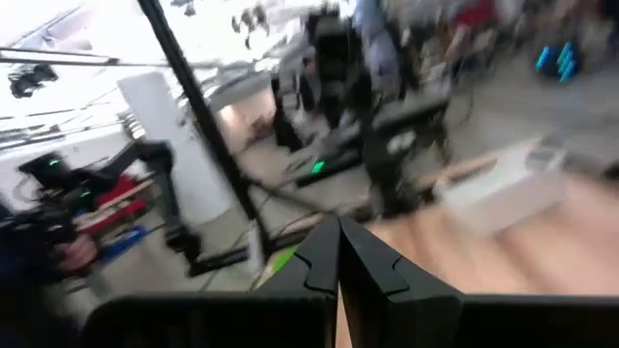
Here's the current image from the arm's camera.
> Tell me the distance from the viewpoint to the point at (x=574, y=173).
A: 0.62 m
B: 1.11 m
A
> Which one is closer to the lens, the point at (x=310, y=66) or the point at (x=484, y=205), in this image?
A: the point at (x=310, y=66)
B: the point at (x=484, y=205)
A
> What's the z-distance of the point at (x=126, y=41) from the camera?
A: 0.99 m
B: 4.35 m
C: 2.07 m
B
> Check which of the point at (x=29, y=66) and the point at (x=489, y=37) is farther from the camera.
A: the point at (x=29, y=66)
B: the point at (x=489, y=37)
B
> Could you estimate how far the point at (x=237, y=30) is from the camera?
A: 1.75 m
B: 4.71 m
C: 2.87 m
B
